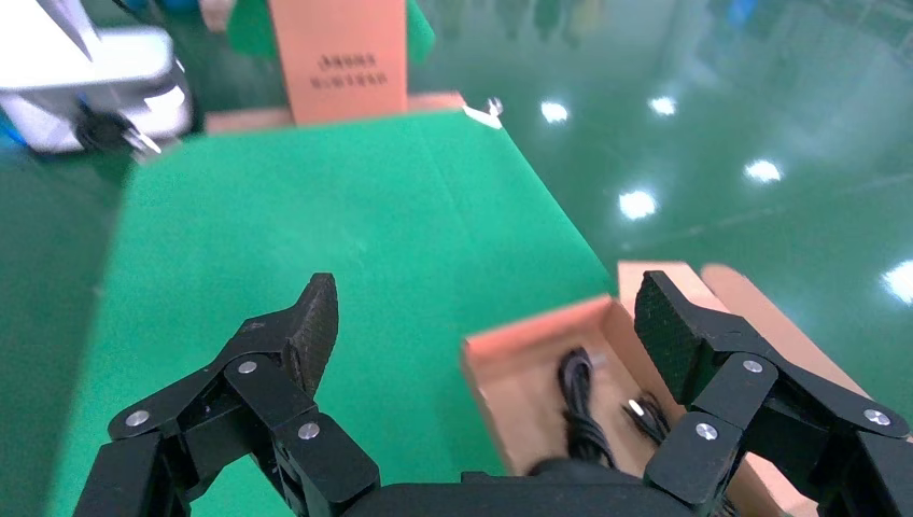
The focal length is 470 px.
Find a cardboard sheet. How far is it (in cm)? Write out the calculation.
Position in the image: (336, 59)
Endpoints: (281, 62), (406, 59)
Apparent span = √((406 − 281)² + (62 − 59)²) = 125 px
True span ≈ 34.5 cm
Depth = focal length × true span / apparent span = 470 × 34.5 / 125 = 129.7 cm
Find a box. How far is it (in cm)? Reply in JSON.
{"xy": [506, 372], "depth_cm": 49.3}
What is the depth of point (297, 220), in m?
0.581
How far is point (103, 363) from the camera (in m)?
0.439
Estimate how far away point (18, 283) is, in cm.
122.6
